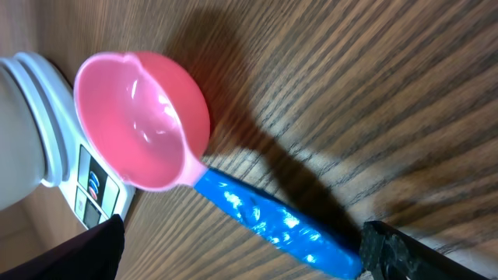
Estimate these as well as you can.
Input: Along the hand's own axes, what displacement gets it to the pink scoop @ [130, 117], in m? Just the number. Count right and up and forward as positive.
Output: [-0.067, +0.023, +0.065]
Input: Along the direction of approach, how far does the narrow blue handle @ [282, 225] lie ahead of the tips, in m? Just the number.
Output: 0.011
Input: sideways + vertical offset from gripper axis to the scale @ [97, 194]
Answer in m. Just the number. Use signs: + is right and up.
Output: [-0.144, -0.077]
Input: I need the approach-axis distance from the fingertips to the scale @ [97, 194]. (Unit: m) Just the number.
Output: 0.124
